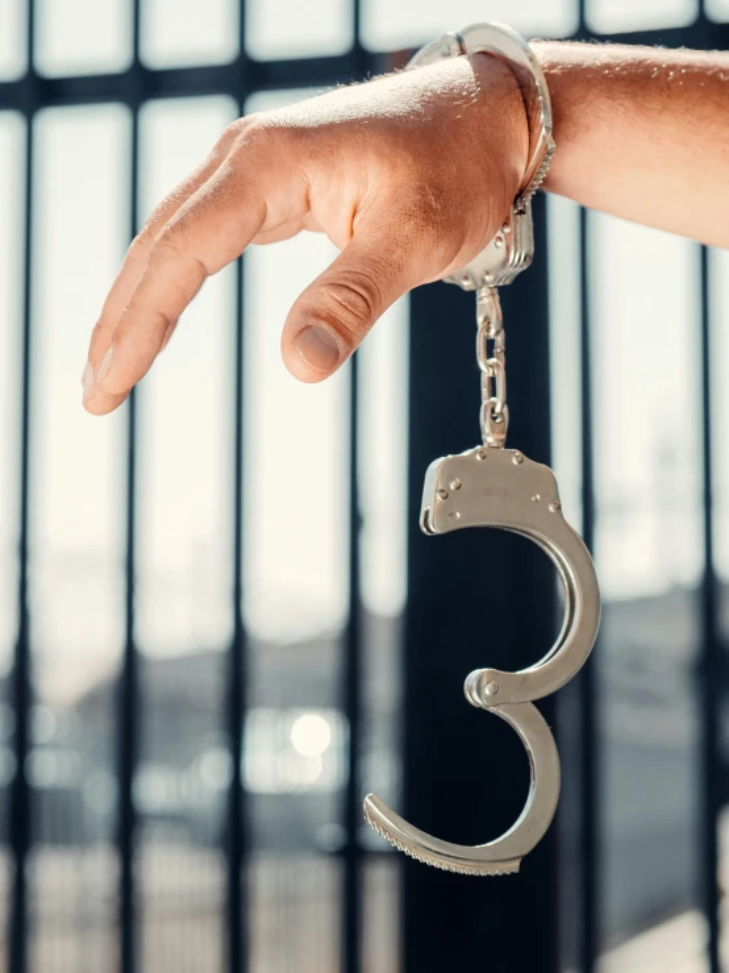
Operator: How long is the handcuff chain at its longest point in cm?
Robot: 5.4cm
Operator: How far does the camera sit from the handcuff chain in cm?
Robot: 56.7cm
Operator: How wide do my fingers need to spread to hold the handcuff chain in cm?
Robot: 0.9cm
